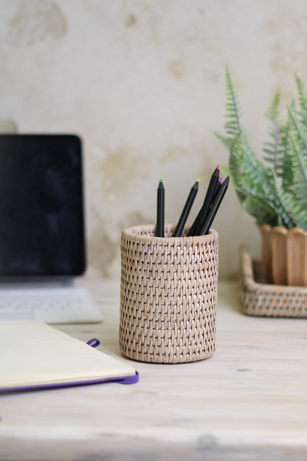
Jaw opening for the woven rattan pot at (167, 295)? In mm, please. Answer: 80 mm.
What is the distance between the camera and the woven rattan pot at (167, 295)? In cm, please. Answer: 62.4 cm.
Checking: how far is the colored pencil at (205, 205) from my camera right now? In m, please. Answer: 0.666 m.
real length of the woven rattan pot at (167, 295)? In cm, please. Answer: 11.4 cm.
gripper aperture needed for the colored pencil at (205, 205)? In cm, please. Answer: 0.6 cm.
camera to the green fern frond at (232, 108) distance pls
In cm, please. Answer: 82.4 cm.
